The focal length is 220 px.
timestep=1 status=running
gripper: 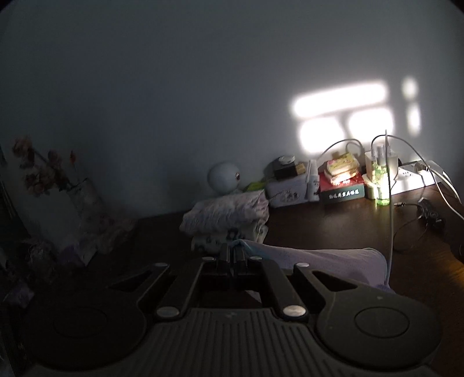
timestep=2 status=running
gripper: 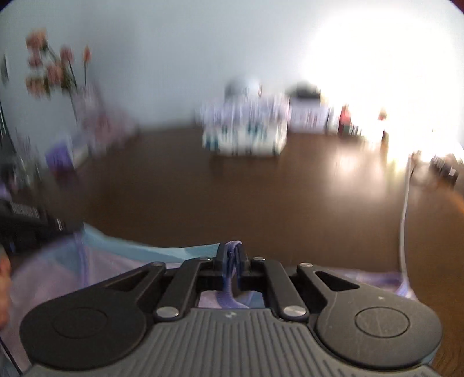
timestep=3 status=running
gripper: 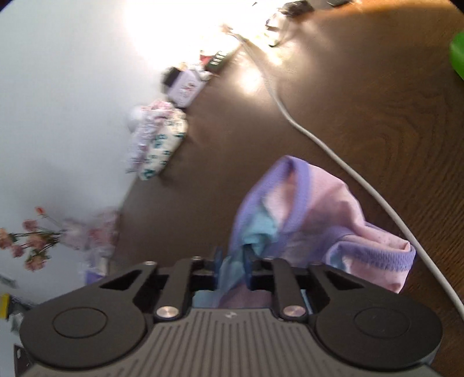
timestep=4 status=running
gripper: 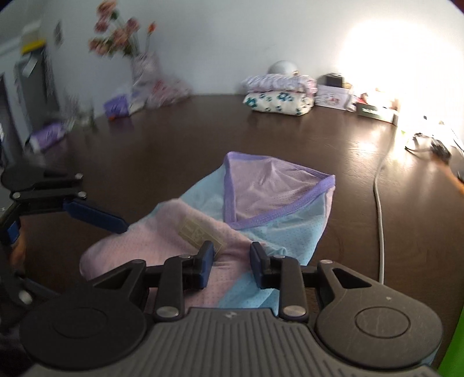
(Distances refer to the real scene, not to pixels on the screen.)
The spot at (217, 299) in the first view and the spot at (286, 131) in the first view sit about 0.40 m from each other.
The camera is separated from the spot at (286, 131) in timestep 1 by 0.49 m.
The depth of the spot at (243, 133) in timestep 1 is 0.53 m.
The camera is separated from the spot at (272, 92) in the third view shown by 0.25 m.
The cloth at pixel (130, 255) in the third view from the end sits 0.21 m from the camera.
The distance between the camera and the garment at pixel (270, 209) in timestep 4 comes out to 0.22 m.
